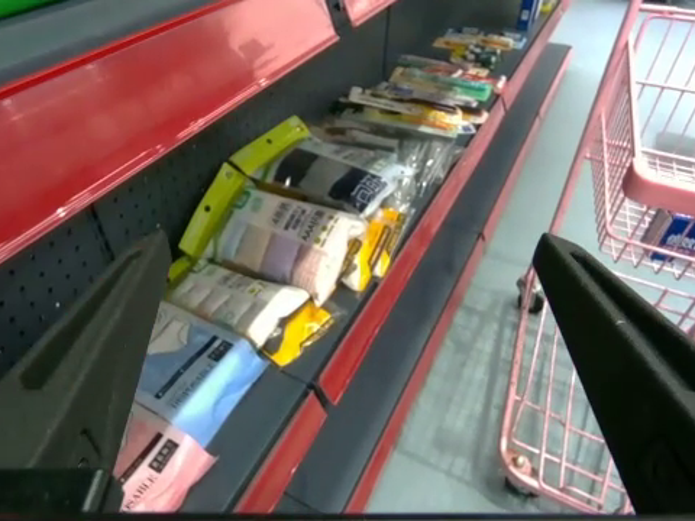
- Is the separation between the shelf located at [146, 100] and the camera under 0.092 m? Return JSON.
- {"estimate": false}
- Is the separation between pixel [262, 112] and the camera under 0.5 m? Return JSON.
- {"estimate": false}
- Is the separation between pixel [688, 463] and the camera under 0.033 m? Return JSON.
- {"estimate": false}
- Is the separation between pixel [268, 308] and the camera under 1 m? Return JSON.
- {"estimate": true}
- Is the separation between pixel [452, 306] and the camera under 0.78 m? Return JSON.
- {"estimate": false}
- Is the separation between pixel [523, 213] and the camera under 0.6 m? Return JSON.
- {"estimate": false}
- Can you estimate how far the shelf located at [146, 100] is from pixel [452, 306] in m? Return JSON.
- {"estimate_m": 1.065}
